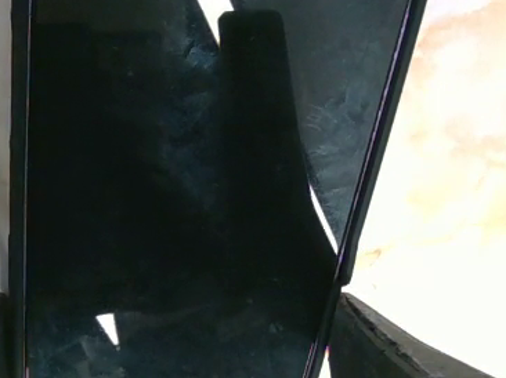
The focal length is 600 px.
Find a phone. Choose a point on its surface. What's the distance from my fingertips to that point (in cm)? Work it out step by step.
Where the fingertips would meet: at (175, 309), depth ≈ 14.9 cm
Phone: at (217, 8), depth ≈ 10.5 cm
Ahead = object depth - fingertip depth = 10.5 - 14.9 = -4.4 cm
Right of the fingertips ≈ 0.9 cm
Down from the fingertips ≈ -5.9 cm
Total distance = √(ahead² + right² + down²) = √((-4.4)² + 0.9² + (-5.9)²) = 7.4 cm
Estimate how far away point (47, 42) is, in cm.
10.4
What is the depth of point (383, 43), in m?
0.11
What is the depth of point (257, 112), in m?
0.11
